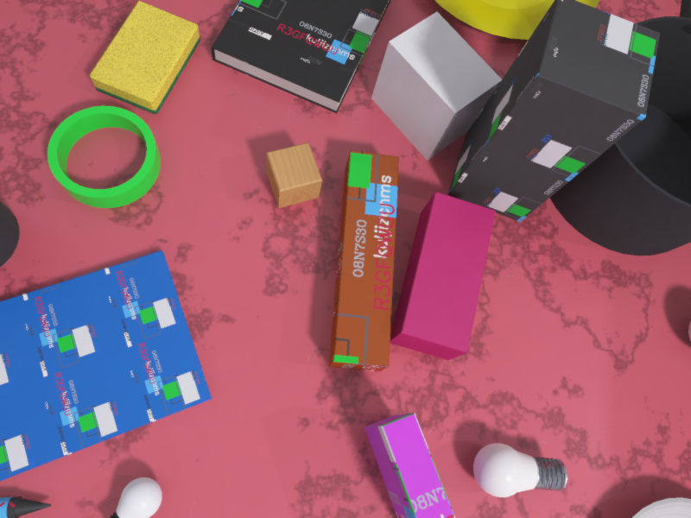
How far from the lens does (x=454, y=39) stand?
50.0 cm

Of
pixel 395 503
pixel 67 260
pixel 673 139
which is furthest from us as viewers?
pixel 673 139

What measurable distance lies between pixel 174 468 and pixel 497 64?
0.519m

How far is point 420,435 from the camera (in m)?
0.401

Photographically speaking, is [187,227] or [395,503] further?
[187,227]

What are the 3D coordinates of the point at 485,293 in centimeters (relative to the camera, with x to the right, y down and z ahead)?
(13.4, 3.3, 52.3)

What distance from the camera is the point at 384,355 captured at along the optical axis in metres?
0.453

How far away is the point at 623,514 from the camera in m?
0.478

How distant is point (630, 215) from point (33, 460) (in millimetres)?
536

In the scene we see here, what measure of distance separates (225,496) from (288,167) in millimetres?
282

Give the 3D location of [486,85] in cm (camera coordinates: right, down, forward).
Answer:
(12.6, -15.5, 48.9)

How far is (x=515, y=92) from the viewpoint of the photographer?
0.414m

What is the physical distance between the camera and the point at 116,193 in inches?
18.83

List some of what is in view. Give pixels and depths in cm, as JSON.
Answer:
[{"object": "block", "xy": [433, 85], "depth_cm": 48.1}, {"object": "sponge", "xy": [146, 57], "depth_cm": 52.3}, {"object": "box", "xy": [556, 109], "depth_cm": 38.9}]

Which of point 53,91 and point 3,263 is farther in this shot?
point 53,91

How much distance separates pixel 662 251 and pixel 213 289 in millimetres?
442

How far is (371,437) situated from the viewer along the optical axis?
0.451 meters

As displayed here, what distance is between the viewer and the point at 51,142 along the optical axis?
1.590 feet
